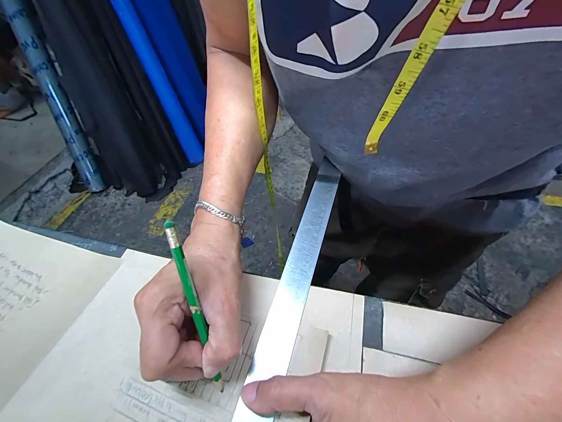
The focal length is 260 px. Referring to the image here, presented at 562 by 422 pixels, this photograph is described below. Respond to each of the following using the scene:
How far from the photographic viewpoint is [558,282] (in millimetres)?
158

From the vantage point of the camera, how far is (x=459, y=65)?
0.197m

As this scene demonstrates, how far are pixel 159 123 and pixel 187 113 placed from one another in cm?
21.8

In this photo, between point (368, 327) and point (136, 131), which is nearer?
point (368, 327)

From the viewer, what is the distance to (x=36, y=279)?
28.7cm

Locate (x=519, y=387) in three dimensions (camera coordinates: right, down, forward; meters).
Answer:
(0.127, 0.094, 0.136)

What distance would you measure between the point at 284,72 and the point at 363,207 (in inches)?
10.33

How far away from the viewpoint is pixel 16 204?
1485mm

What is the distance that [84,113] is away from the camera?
155.8 centimetres

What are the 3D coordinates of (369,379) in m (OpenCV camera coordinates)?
(0.060, 0.114, 0.173)

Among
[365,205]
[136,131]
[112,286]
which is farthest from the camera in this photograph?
[136,131]

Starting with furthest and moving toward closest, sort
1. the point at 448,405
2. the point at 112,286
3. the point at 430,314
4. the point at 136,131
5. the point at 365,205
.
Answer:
the point at 136,131 > the point at 365,205 > the point at 112,286 > the point at 430,314 > the point at 448,405

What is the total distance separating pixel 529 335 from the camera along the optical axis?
144mm

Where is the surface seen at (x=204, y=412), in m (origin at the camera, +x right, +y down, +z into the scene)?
(-0.059, 0.155, 0.197)

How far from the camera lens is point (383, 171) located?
0.283m

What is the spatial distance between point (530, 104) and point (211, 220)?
278 millimetres

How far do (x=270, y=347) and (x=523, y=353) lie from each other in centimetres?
16.7

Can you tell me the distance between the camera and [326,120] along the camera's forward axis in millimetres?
290

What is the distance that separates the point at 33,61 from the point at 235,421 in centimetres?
202.2

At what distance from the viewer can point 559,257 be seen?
45.16 inches

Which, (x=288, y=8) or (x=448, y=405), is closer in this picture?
(x=448, y=405)

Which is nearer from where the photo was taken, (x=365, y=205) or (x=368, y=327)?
(x=368, y=327)

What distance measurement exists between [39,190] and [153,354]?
2023 millimetres
